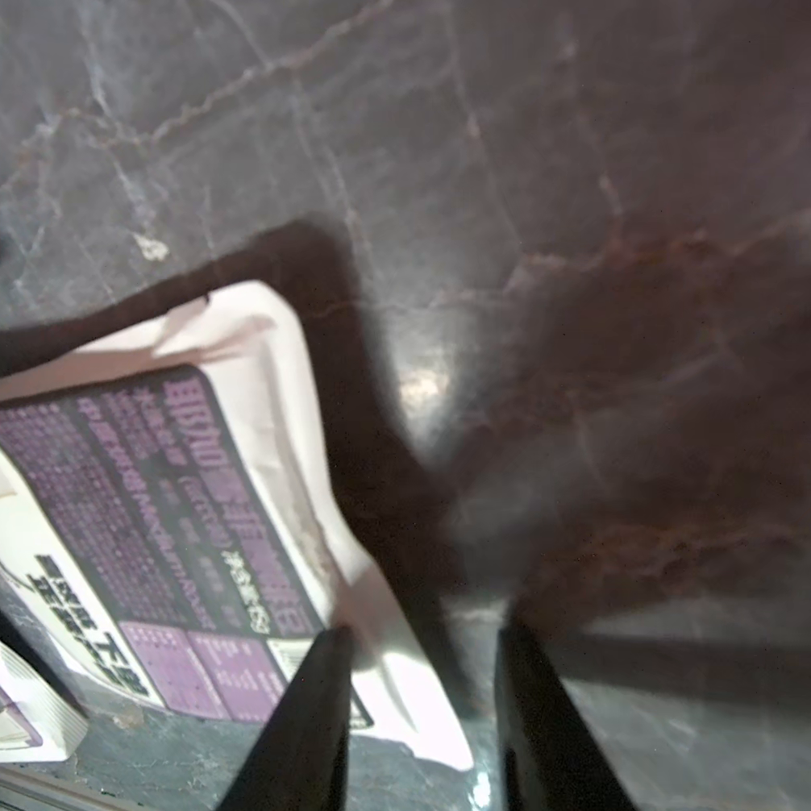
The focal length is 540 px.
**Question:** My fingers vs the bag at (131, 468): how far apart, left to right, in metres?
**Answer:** 0.048 m to the left

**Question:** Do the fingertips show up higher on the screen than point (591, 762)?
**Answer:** yes

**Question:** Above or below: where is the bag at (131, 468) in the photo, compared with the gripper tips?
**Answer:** above

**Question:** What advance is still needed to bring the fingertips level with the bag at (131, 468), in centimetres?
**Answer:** ~1.0 cm

